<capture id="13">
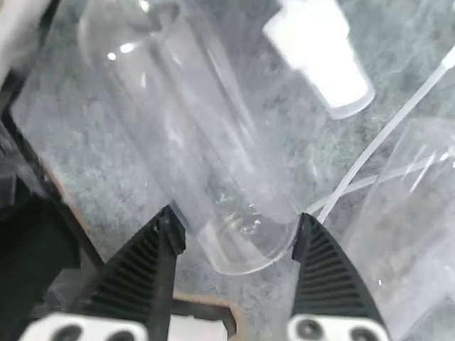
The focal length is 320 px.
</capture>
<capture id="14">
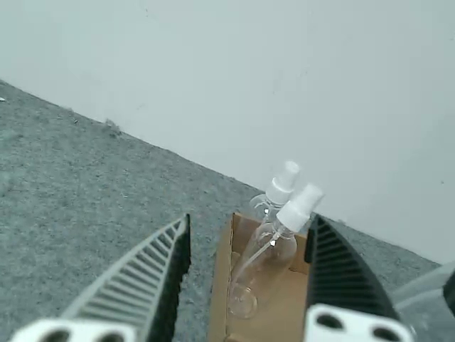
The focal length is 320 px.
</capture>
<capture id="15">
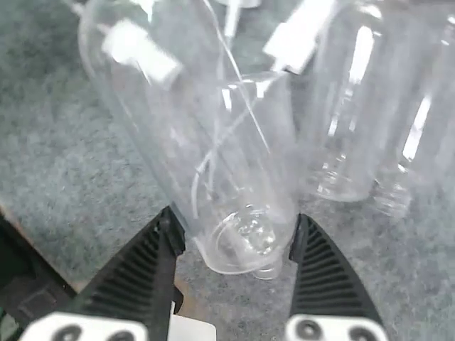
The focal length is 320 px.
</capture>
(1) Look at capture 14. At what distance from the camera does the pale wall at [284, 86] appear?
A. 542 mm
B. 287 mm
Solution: A.
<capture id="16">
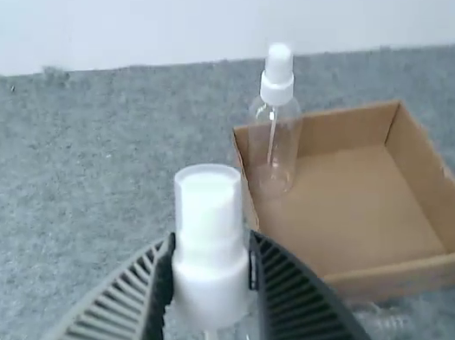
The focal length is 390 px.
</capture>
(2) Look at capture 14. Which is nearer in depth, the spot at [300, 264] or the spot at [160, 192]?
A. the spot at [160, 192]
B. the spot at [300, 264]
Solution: B.
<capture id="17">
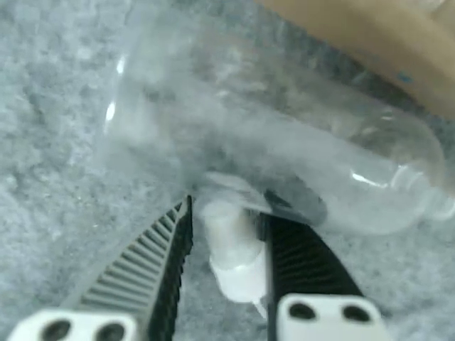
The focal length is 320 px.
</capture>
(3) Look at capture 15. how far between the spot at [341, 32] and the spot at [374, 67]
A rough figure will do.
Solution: 29 mm.
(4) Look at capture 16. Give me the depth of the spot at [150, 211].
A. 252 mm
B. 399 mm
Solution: B.
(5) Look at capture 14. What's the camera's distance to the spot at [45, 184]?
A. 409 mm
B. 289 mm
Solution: A.
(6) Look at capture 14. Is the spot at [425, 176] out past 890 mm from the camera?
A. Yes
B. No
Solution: B.
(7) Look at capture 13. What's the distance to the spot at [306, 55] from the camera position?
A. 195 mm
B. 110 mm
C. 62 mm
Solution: B.
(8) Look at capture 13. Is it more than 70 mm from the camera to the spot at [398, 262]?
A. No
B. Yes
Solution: B.
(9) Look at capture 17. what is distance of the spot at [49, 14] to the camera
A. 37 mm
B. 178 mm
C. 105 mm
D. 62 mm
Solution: C.
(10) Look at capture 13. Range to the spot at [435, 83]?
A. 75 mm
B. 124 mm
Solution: B.
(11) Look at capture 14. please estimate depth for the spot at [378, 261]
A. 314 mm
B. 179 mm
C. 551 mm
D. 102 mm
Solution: C.
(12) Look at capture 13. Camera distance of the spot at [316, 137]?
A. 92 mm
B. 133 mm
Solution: B.
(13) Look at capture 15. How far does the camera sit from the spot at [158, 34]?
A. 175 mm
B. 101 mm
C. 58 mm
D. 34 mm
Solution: A.
